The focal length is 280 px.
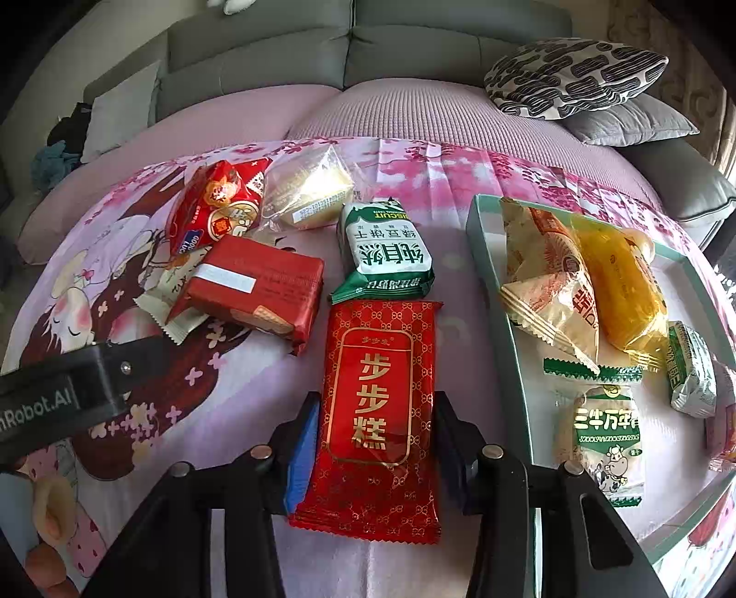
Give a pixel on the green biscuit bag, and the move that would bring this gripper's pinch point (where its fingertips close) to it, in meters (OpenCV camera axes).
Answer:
(389, 253), offset (0.007, -0.071, 0.005)

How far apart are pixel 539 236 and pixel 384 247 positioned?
3.22 inches

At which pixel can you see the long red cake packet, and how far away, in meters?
(379, 400), 0.110 meters

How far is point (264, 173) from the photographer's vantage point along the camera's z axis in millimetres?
161

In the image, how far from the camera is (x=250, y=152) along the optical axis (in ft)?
0.872

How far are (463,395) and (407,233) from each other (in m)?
0.088

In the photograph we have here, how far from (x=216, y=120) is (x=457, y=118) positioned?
479 millimetres

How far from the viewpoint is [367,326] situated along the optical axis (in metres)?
0.129

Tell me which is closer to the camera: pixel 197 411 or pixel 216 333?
pixel 197 411

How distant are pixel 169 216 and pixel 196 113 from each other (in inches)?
24.42

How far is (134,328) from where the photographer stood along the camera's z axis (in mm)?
141

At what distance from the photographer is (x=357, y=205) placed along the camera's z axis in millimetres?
156

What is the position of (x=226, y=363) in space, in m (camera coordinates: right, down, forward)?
(-0.075, 0.020, 0.130)

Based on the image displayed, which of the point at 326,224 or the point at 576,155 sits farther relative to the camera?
the point at 576,155

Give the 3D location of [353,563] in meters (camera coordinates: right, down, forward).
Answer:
(-0.008, 0.095, 0.083)

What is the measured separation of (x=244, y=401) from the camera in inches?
4.75

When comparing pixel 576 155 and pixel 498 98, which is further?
pixel 498 98

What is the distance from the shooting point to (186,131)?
0.397 metres

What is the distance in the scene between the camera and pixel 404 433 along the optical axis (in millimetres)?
102
